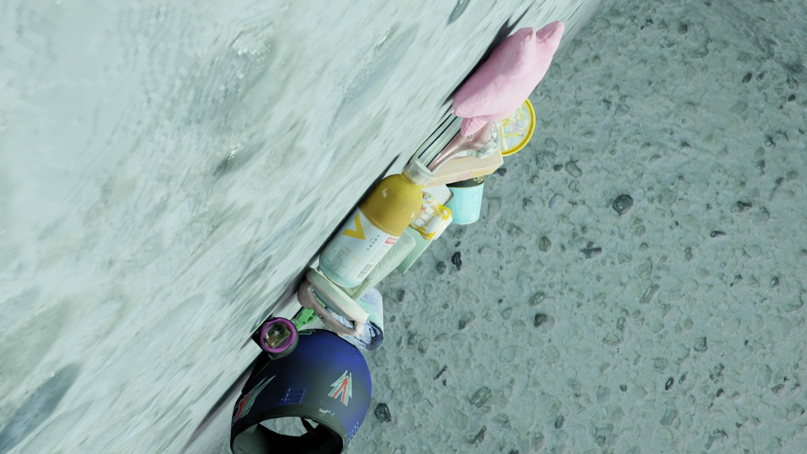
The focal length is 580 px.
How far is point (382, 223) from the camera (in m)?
0.72
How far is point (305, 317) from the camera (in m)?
1.14
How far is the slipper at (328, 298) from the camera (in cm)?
85.9
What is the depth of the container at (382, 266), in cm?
90.6
